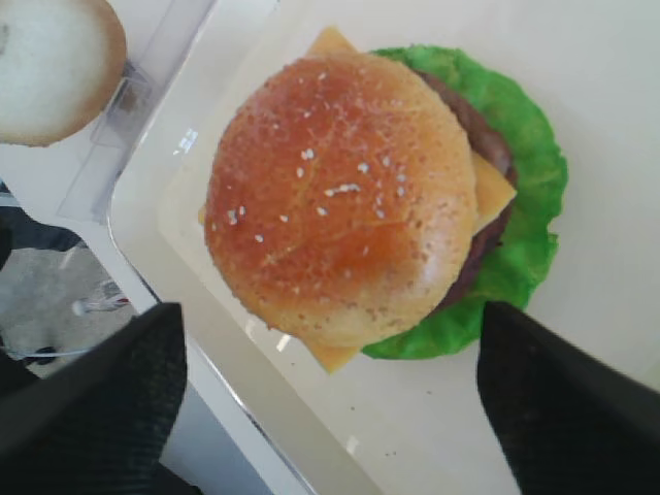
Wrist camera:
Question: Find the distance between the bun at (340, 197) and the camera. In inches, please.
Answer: 4.8 inches from the camera.

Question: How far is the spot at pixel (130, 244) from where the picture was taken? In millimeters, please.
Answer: Roughly 264 millimeters from the viewpoint.

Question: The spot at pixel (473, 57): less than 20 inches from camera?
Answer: yes

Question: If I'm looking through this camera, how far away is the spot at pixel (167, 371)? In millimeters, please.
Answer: I'd estimate 110 millimeters.

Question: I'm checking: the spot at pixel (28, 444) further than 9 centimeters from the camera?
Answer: no

